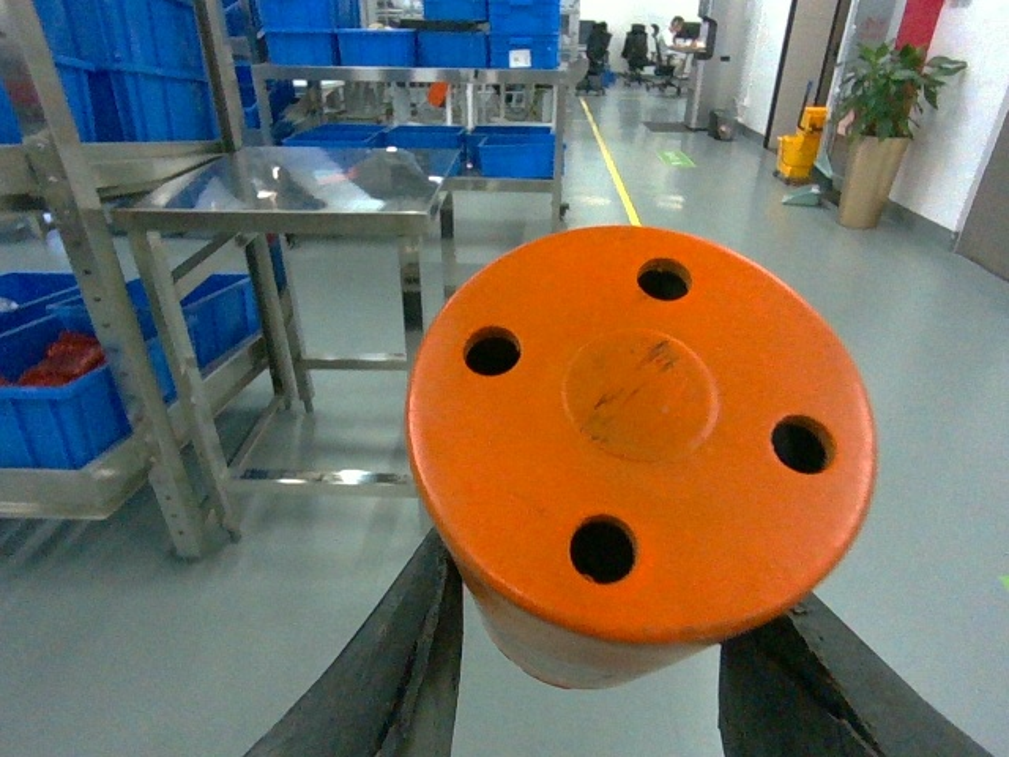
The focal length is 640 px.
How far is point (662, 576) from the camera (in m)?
0.060
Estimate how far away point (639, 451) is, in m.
0.063
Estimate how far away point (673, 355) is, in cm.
6.5
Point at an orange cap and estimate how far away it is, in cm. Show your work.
Position in the image: (640, 448)
Endpoints: (409, 436), (872, 436)
Span in the image = 872 - 409 = 463 px
Actual span ≈ 4.7 cm
Depth = focal length * actual span / span in the image = 640 * 4.7 / 463 = 6.5 cm
